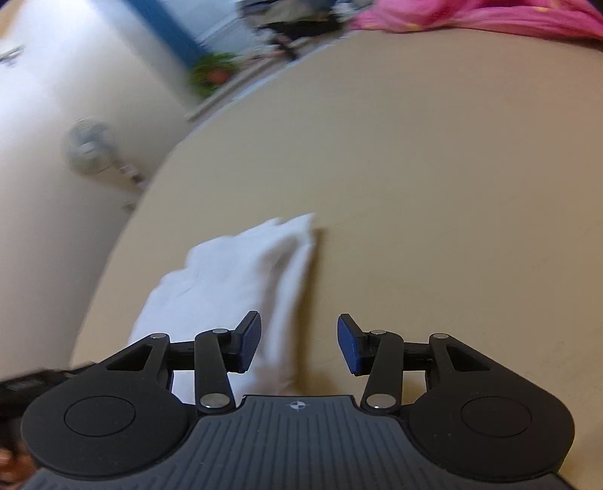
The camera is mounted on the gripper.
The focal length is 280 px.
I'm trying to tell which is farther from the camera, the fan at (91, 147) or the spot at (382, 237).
the fan at (91, 147)

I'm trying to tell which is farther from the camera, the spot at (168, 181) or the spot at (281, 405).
the spot at (168, 181)

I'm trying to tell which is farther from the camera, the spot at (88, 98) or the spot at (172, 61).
the spot at (172, 61)

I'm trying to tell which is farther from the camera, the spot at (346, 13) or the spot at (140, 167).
the spot at (140, 167)

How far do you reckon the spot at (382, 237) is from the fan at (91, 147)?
6.9 feet

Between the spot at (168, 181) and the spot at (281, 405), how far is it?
3.5 feet

